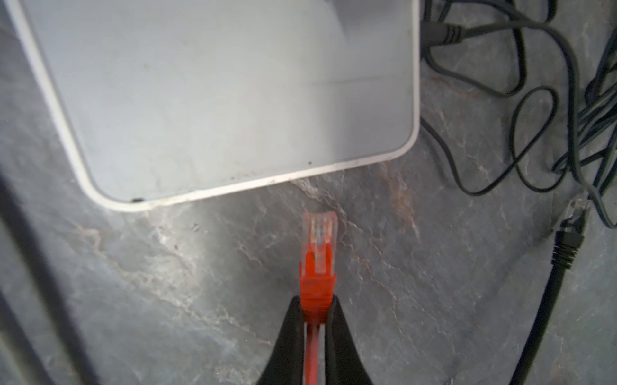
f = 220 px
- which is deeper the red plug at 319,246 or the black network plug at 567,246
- the black network plug
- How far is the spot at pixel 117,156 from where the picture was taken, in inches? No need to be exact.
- 3in
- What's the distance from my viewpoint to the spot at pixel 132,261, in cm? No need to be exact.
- 8cm
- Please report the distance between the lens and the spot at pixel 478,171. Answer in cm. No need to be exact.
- 12cm
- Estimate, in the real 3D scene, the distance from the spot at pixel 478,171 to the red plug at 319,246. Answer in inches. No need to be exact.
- 4in
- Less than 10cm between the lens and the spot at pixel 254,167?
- yes
